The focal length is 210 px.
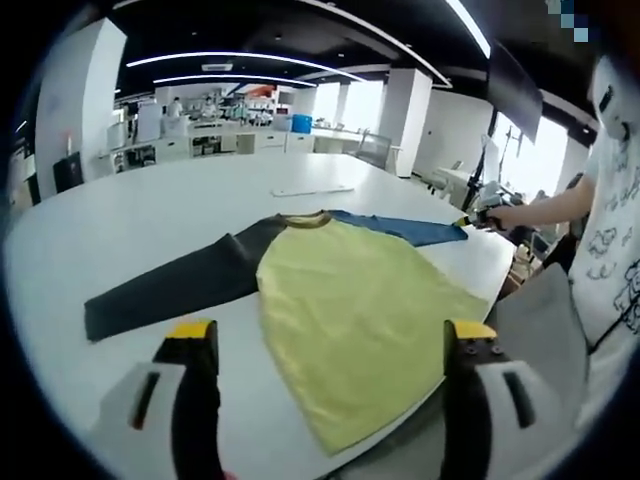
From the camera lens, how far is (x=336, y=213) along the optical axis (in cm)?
53.5

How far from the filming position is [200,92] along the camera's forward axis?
14.904 ft

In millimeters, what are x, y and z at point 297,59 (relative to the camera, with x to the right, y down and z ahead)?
(-812, -4513, 4040)

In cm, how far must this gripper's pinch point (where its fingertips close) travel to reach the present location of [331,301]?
17.6

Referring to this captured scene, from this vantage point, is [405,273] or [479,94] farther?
[479,94]

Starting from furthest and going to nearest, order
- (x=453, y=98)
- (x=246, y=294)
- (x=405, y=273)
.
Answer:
(x=453, y=98), (x=405, y=273), (x=246, y=294)

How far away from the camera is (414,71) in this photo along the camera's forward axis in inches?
126.87

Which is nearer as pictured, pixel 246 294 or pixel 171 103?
pixel 246 294

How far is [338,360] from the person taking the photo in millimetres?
215

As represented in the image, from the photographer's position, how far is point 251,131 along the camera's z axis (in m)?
2.234

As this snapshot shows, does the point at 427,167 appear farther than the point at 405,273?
Yes

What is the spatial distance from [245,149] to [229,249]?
261.7 centimetres

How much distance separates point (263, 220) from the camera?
0.443 m

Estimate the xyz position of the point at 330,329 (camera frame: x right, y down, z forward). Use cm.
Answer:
(0.2, 12.3, 25.3)

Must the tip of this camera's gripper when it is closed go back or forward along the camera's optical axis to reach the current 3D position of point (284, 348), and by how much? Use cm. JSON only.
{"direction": "forward", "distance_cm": 9.4}

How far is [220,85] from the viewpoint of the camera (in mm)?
4806

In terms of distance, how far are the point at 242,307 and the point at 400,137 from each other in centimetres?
461.3

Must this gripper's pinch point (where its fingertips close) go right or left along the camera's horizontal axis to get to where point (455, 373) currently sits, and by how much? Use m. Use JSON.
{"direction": "right", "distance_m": 0.054}

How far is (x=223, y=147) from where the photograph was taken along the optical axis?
428.0cm

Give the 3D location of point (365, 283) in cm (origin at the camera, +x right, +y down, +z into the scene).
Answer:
(6.0, 8.2, 33.7)

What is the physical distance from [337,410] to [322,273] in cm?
21.7

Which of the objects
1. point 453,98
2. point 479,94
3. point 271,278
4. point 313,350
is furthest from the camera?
point 453,98

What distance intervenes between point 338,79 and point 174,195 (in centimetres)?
722.1

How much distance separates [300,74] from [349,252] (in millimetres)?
7745

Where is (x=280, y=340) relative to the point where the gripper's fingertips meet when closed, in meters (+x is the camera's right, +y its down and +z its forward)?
(-0.056, 0.078, 0.102)

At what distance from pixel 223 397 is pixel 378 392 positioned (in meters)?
0.168

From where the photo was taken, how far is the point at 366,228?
0.492 meters
